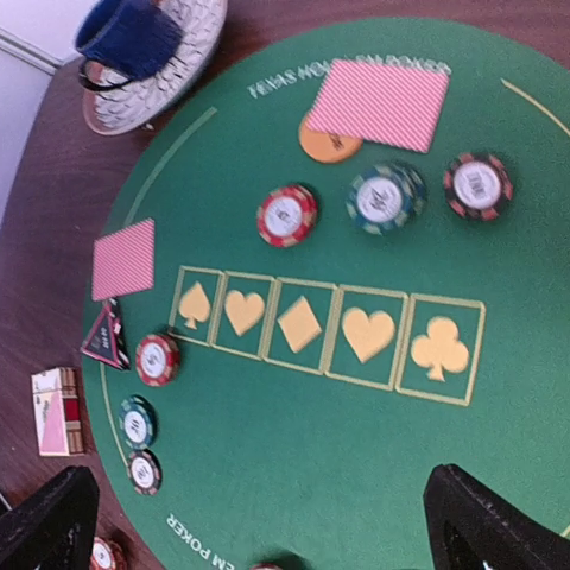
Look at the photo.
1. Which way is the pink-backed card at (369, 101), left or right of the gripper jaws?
It's right for the pink-backed card at (369, 101).
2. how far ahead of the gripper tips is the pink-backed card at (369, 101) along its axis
Looks like 0.219 m.
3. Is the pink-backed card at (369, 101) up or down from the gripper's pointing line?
It's up in the gripper's frame.
